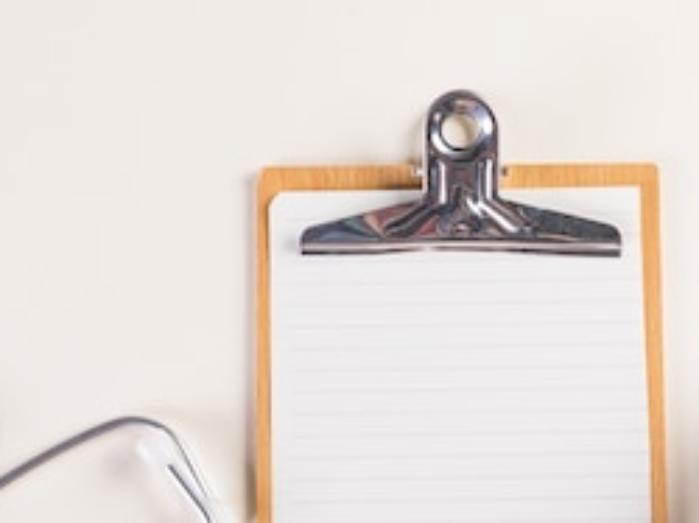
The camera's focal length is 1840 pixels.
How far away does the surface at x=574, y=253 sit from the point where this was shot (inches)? approx. 27.2 in
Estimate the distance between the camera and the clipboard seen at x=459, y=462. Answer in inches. approx. 27.1 in
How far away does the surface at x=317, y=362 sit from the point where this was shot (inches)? approx. 27.3 in
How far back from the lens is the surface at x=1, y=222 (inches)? approx. 27.8 in
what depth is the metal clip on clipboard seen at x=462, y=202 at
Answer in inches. approx. 27.1 in
